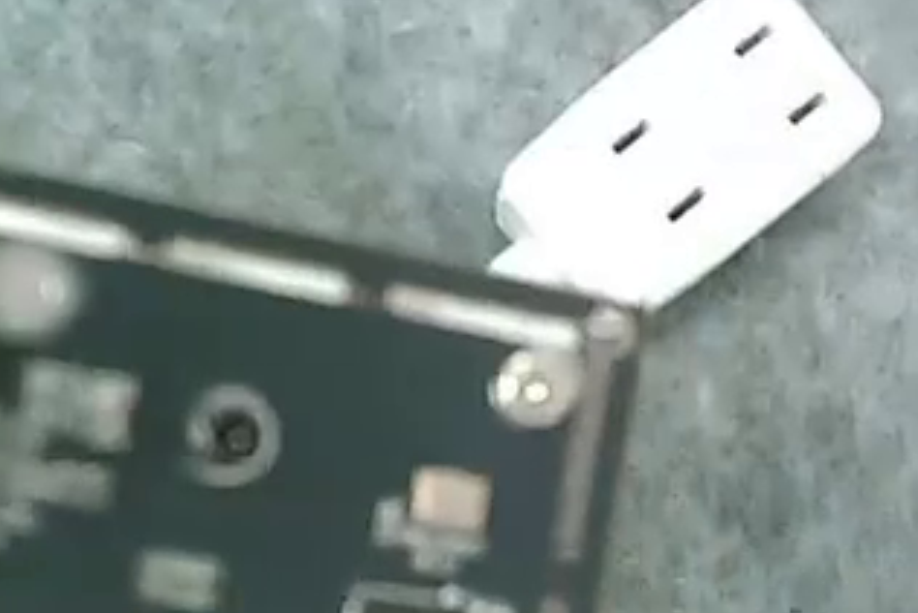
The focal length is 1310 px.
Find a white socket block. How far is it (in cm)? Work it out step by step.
Location: (687, 137)
Opposite edges: (603, 80), (739, 250)
Apparent size = √((739 − 603)² + (250 − 80)²) = 218 px
True size ≈ 3.1 cm
Depth = focal length × true size / apparent size = 1310 × 3.1 / 218 = 18.6 cm
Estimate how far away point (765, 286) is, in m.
0.20
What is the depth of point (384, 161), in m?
0.20
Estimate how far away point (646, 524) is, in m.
0.20
